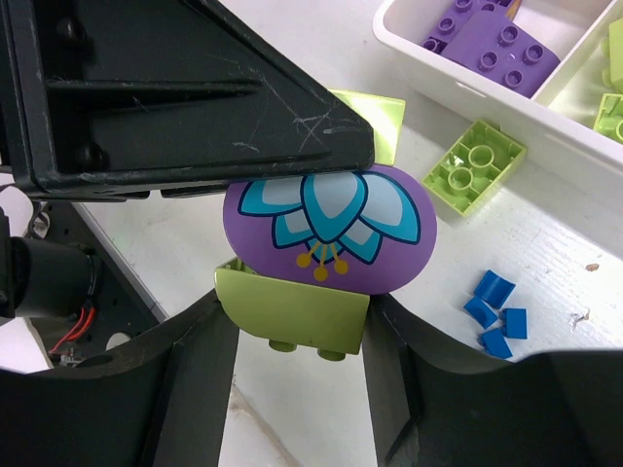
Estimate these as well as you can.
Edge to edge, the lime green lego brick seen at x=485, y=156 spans 46 mm.
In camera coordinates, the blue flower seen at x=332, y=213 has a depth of 113 mm.
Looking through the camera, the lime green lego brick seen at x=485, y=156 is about 214 mm away.
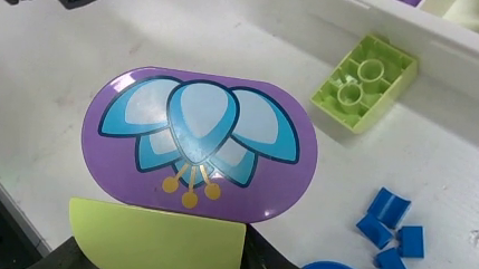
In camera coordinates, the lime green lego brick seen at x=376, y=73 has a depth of 239 mm.
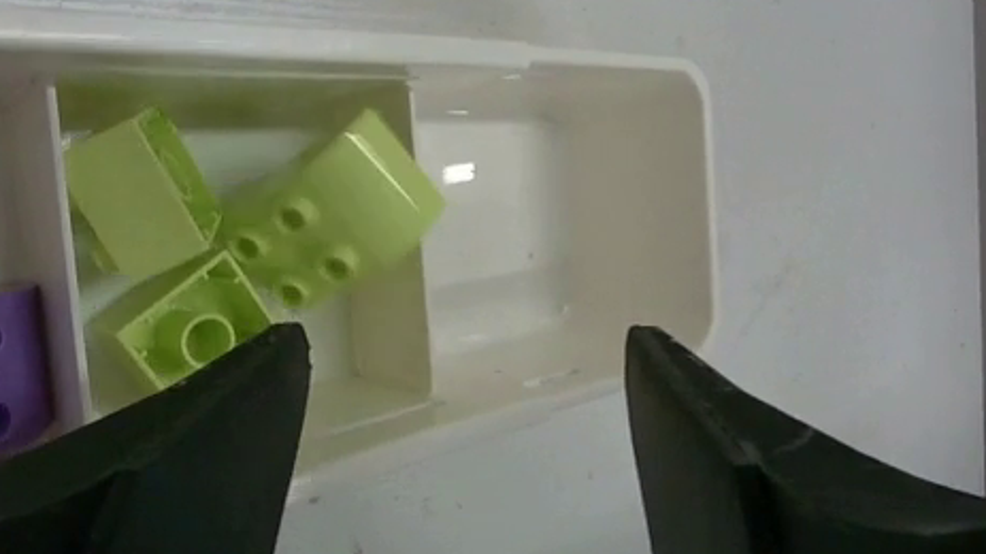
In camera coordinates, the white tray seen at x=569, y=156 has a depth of 310 mm.
